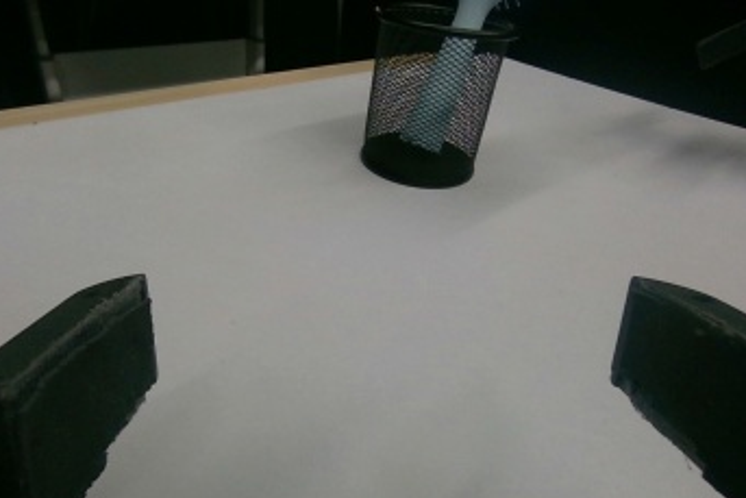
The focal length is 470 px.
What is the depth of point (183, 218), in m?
0.26
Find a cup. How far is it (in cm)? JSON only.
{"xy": [438, 59], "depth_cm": 26.9}
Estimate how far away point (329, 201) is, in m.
0.29
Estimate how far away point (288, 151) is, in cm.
34.4
